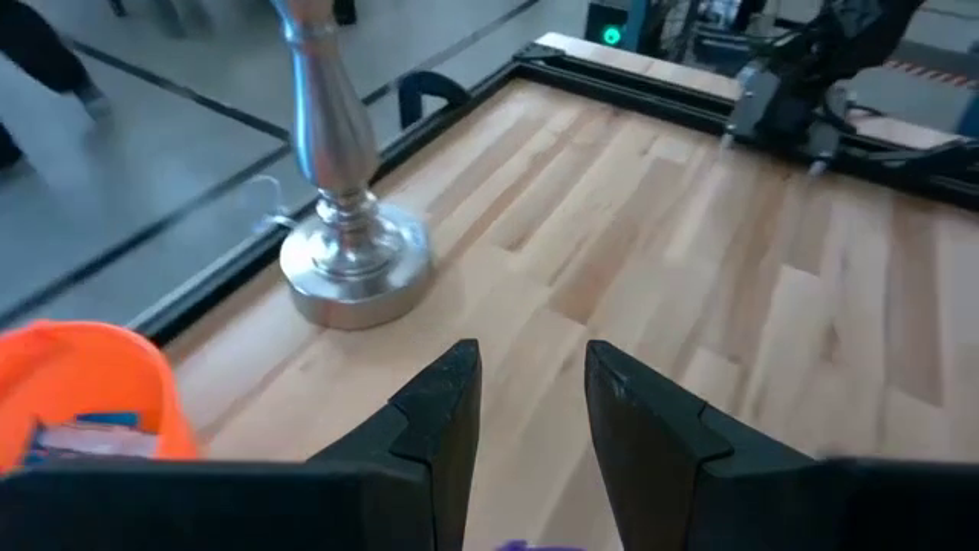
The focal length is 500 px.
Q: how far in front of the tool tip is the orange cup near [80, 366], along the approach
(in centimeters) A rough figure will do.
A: ~15cm
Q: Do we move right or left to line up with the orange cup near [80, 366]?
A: Left
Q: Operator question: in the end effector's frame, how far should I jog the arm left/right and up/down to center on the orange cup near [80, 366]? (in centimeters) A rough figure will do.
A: Left: 24cm; down: 9cm
